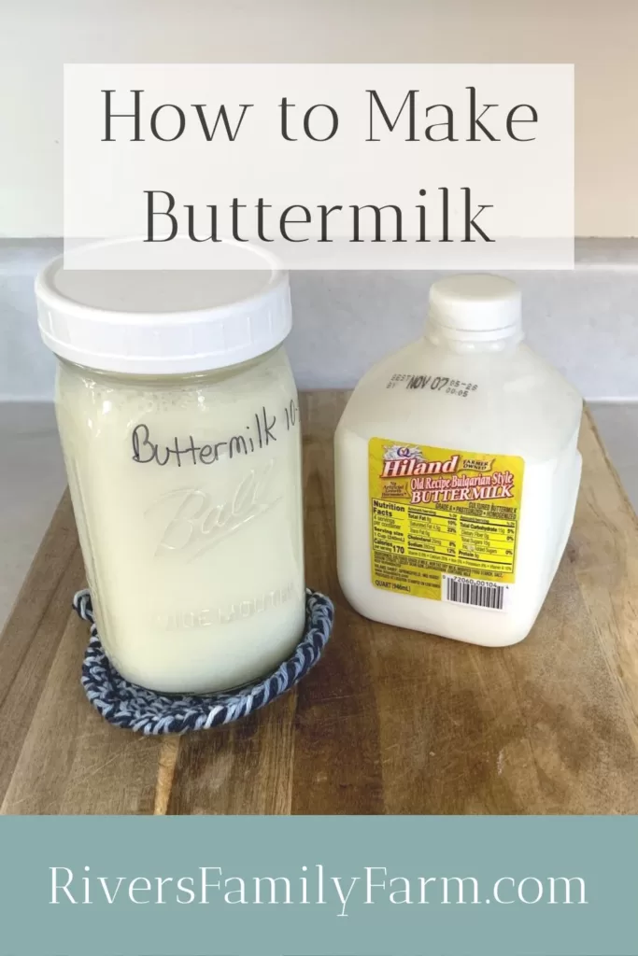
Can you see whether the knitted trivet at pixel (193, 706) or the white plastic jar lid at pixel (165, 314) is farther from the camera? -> the knitted trivet
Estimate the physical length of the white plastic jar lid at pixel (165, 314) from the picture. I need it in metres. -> 0.09 m
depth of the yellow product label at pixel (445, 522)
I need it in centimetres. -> 60 cm
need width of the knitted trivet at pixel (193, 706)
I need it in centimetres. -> 10 cm
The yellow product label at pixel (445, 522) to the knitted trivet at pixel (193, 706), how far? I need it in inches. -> 5 in
